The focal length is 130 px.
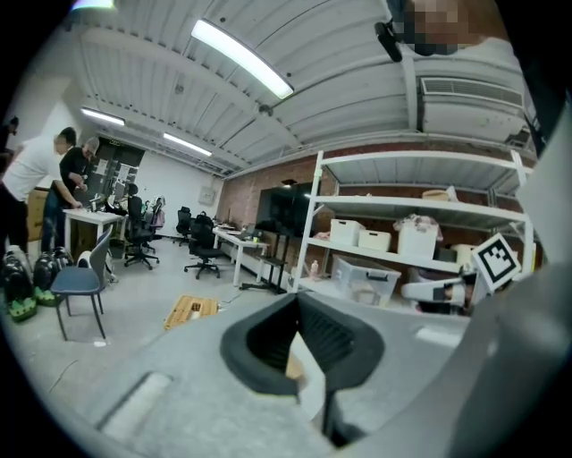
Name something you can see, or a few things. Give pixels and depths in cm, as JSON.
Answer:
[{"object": "wicker basket", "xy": [191, 309], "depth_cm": 30.9}]

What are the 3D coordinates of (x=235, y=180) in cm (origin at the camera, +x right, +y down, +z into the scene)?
(-180.2, -151.7, 397.9)

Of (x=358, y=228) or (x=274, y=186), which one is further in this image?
(x=274, y=186)

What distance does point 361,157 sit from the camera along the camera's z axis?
42.33 inches

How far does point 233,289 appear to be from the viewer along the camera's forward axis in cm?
182.3

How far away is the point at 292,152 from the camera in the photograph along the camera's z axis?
8.041 ft

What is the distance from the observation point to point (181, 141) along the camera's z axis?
207.3 centimetres

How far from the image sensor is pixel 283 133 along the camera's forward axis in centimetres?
212.7

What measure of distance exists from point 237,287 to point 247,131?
2910mm

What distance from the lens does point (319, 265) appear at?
184.6cm

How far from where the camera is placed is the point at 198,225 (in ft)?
7.186

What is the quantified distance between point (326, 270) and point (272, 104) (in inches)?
101.23

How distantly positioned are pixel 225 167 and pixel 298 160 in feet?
8.658

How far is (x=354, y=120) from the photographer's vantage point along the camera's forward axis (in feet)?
5.304

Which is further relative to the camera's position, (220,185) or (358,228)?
(220,185)

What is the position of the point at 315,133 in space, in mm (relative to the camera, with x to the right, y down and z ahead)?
(427, -1702, 2134)

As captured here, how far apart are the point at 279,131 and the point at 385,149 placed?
172.2 cm

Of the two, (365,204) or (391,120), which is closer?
(365,204)
